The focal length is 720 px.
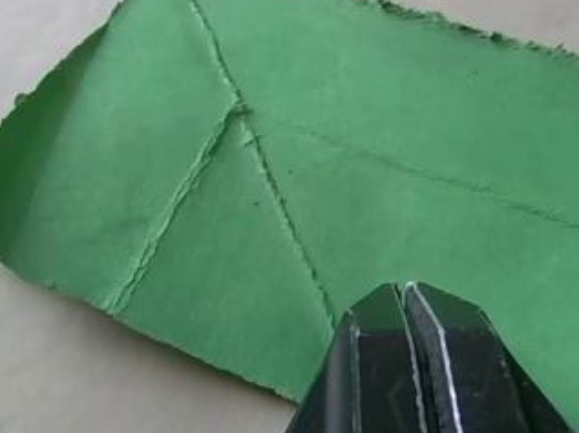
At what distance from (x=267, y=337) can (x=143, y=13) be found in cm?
7.0

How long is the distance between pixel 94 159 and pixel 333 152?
3.9cm

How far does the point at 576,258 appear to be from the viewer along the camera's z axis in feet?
0.34

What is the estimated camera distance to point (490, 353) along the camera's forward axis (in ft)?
0.24

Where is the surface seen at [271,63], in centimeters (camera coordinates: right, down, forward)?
(-0.3, -2.7, 12.8)

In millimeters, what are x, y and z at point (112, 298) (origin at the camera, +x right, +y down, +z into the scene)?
(-26, 12, 109)

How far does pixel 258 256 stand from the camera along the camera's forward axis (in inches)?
4.31

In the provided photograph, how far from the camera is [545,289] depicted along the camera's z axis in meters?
0.10

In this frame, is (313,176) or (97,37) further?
(97,37)

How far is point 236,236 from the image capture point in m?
0.11

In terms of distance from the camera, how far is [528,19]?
5.18 inches

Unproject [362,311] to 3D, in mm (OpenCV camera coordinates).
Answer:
(9, 11, 85)

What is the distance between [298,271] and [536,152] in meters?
0.04

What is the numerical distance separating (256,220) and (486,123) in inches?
1.64

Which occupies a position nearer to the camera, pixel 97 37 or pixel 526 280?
pixel 526 280

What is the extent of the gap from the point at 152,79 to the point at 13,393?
2.20 inches

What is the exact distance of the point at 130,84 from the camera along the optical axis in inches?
4.98

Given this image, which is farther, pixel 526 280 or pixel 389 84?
pixel 389 84

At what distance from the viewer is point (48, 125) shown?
123 mm

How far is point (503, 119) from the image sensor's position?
12.0cm
